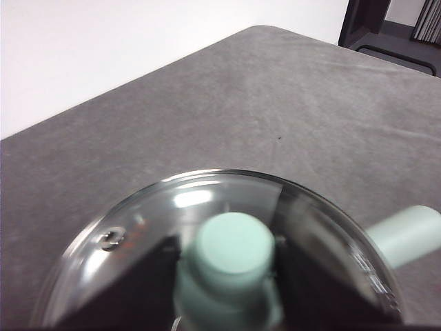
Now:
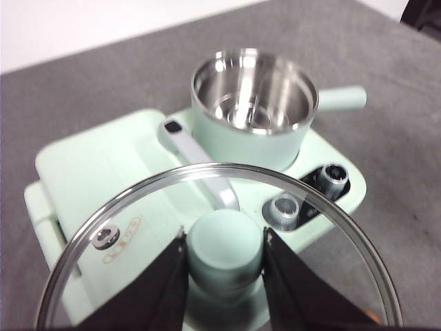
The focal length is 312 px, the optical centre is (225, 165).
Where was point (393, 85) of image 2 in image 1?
[397, 142]
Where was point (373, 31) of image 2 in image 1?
[337, 70]
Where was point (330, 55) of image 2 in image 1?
[299, 113]
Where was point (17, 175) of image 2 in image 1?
out of view
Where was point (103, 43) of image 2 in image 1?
out of view
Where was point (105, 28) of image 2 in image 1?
out of view
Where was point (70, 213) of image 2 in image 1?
out of view
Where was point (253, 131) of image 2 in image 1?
out of view
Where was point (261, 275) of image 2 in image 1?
on the gripper
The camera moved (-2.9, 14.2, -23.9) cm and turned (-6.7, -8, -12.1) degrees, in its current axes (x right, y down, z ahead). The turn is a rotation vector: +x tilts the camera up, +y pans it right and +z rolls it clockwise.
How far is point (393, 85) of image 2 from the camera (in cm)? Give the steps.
In image 1: (397, 142)
Lens distortion: small
Without the rotation = (397, 142) rotated by (6.7, 8, 12.1) degrees = (466, 147)
Parallax in x = 466 - 393 = 73 px
Pixels from centre = 466 - 225 = 241 px
Depth = (focal length × move right - pixels from centre × move ahead) / parallax = (312 × (-2.9) - 241 × (-23.9)) / 73 = (-904.8 - (-5759.9)) / 73 = 4855.1 / 73 = 66.5 cm
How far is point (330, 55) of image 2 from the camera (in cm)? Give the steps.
In image 1: (299, 113)
Lens distortion: small
Without the rotation = (299, 113) rotated by (6.7, 8, 12.1) degrees = (363, 94)
Parallax in y = 94 - 55 = 39 px
Pixels from centre = 94 - 165 = -71 px
Depth = (focal length × move down - pixels from centre × move ahead) / parallax = (312 × 14.2 - (-71) × (-23.9)) / 39 = (4430.4 - 1696.9) / 39 = 2733.5 / 39 = 70.1 cm
